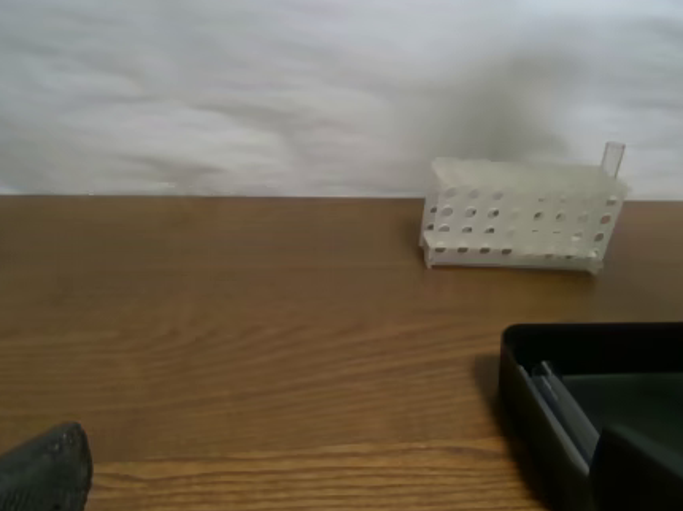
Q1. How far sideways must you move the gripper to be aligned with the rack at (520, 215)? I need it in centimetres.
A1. 16.1 right

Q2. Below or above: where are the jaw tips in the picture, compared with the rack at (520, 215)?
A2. below

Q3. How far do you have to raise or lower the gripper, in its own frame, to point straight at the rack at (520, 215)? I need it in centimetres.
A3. 9.7 down

